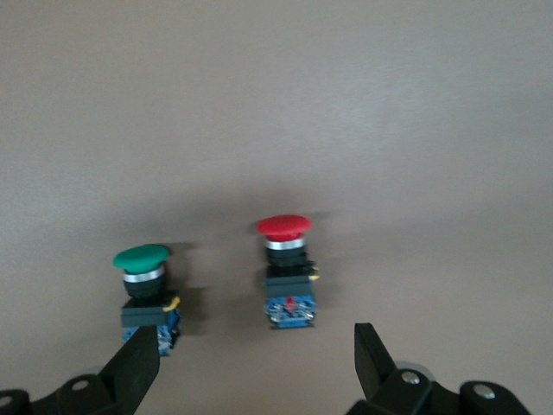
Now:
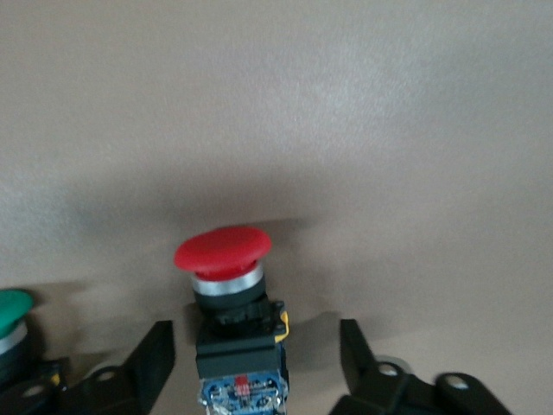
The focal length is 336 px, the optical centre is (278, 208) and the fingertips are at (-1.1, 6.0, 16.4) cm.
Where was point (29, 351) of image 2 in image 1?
[164, 282]
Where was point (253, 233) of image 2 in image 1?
[299, 218]
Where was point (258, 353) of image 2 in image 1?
[299, 285]
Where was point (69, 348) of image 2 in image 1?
[181, 284]
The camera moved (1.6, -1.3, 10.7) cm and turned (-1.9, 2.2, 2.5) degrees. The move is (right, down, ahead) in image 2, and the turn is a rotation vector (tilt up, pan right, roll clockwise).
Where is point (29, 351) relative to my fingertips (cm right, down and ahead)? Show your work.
Match in image 1: (164, 282)
Lens distortion: small
Without the rotation = (164, 282) rotated by (1.9, -2.2, -2.5) degrees = (153, 277)
Disparity in x = 153 - 29 = 124 px
Pixels from centre = 153 - 278 = -125 px
Depth = (focal length * move right - pixels from centre * move ahead) / disparity = (336 * 1.6 - (-125) * 10.7) / 124 = (537.6 - (-1337.5)) / 124 = 1875.1 / 124 = 15.1 cm
Right of the camera = (x - centre x) * depth / focal length = (29 - 278) * 15.1 / 336 = -11.2 cm
Down from the camera = (y - centre y) * depth / focal length = (351 - 208) * 15.1 / 336 = 6.4 cm
From the fingertips = (right, down, depth) - fingertips = (-11.2, 6.4, 15.1) - (-1.1, 6.0, 16.4) = (-10.1, 0.4, -1.3) cm
Would closing now pinch that exact spot? no
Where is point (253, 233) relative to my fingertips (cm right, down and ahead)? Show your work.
Match in image 1: (299, 218)
Lens distortion: small
Without the rotation = (299, 218) rotated by (1.9, -2.2, -2.5) degrees = (286, 206)
Disparity in x = 286 - 253 = 33 px
Pixels from centre = 286 - 278 = 8 px
Depth = (focal length * move right - pixels from centre * move ahead) / disparity = (336 * 1.6 - 8 * 10.7) / 33 = (537.6 - 85.6) / 33 = 452 / 33 = 13.7 cm
Right of the camera = (x - centre x) * depth / focal length = (253 - 278) * 13.7 / 336 = -1.0 cm
Down from the camera = (y - centre y) * depth / focal length = (233 - 208) * 13.7 / 336 = 1.0 cm
From the fingertips = (right, down, depth) - fingertips = (-1.0, 1.0, 13.7) - (-1.1, 6.0, 16.4) = (0.1, -5.0, -2.7) cm
Would closing now pinch that exact spot? no
